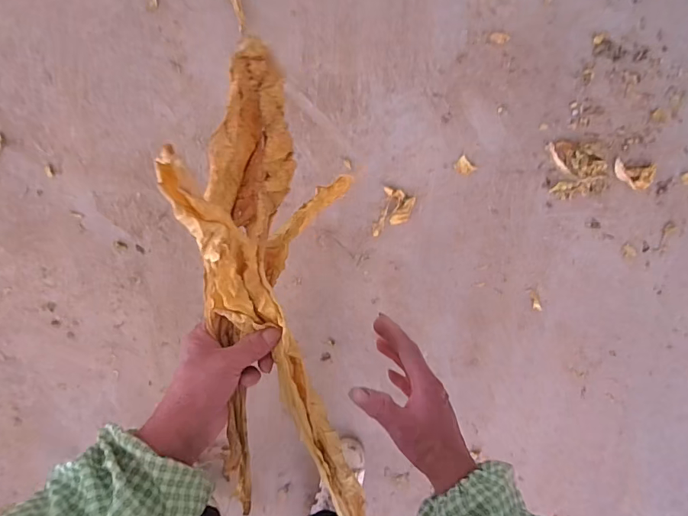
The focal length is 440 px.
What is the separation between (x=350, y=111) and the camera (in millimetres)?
1033

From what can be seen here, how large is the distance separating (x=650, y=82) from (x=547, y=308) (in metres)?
0.64

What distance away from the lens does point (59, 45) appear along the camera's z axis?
40.26 inches

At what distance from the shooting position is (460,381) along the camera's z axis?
1.04m

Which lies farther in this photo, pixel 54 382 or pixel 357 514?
pixel 54 382

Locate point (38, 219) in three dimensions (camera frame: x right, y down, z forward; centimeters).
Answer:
(-65.4, -8.1, 100.1)

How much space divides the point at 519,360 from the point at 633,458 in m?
0.39

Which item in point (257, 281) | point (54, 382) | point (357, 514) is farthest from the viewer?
point (54, 382)

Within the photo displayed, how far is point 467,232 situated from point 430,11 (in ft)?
1.74

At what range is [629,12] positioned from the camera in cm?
107.5

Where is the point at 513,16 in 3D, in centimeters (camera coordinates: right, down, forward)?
(41.2, -58.0, 104.6)

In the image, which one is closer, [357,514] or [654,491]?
[357,514]

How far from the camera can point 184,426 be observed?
341mm

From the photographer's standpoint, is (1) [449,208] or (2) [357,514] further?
(1) [449,208]

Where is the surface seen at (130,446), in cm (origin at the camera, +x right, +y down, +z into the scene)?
(-14.9, 13.3, 32.1)

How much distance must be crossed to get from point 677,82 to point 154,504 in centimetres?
140.4

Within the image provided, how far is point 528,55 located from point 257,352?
40.69 inches

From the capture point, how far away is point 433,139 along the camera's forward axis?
1.04 metres

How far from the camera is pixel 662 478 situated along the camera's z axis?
105.1 centimetres

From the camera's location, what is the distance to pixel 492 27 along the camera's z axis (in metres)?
1.05

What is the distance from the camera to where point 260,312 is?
1.254 ft

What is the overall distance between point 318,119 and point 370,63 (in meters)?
0.18

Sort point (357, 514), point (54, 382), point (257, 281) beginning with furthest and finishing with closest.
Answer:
point (54, 382) → point (357, 514) → point (257, 281)
